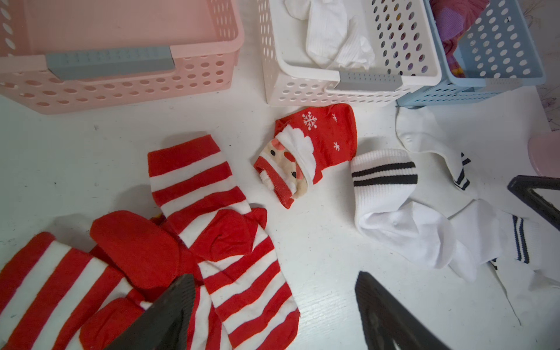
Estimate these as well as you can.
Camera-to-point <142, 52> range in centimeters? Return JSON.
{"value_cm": 15.2}
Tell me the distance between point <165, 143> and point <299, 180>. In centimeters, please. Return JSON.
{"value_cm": 15.8}
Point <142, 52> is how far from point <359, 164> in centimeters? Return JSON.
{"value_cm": 25.5}
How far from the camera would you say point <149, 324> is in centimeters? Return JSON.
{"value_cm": 6.5}
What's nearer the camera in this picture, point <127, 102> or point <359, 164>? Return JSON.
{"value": "point <127, 102>"}
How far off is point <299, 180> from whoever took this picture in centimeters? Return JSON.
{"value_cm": 23.2}
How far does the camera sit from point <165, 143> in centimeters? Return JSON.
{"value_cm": 22.4}
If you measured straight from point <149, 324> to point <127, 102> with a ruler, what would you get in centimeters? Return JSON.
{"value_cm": 22.6}
